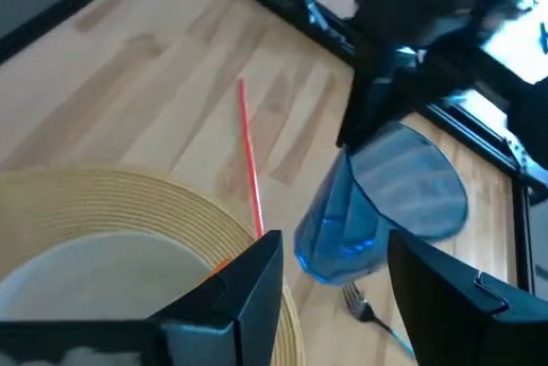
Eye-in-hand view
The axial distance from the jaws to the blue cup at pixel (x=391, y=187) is 0.125 m.
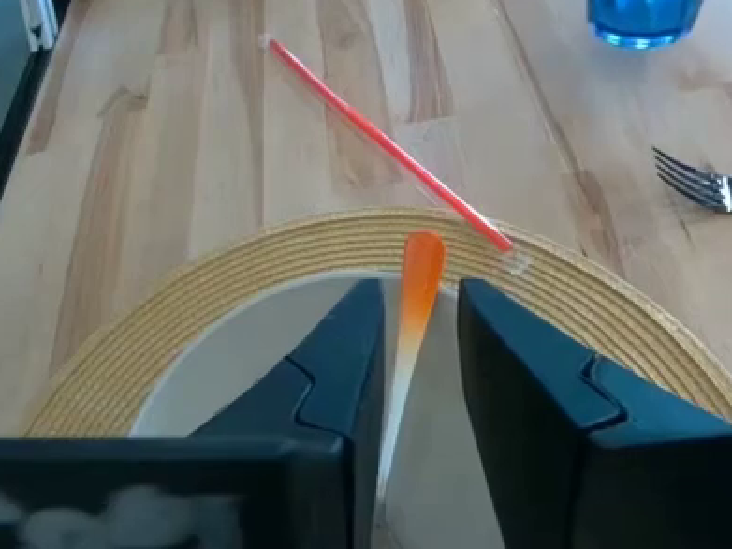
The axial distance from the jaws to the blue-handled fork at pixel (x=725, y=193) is 0.216 m.
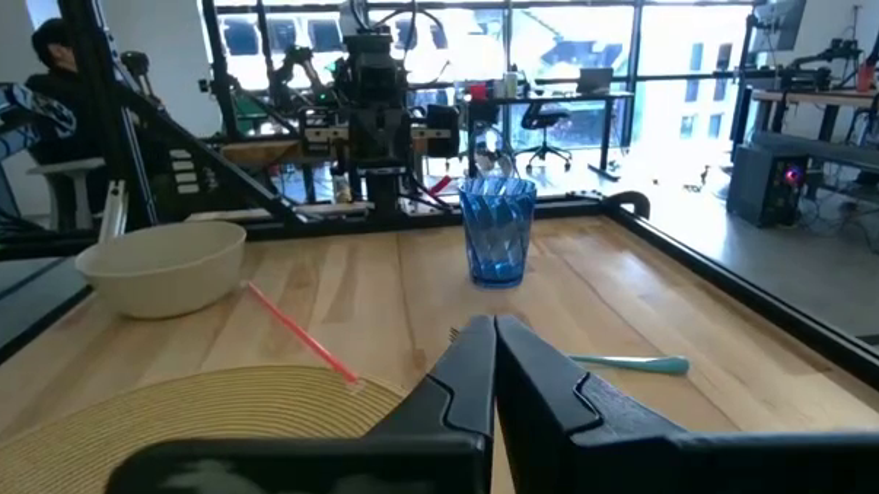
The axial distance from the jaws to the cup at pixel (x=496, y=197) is 0.409 m.
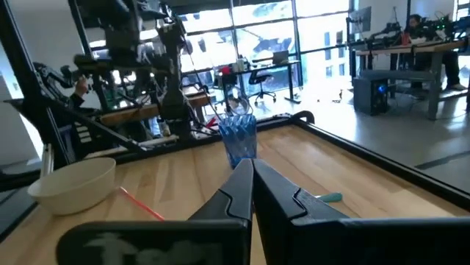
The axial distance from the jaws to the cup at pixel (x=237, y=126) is 0.405 m.
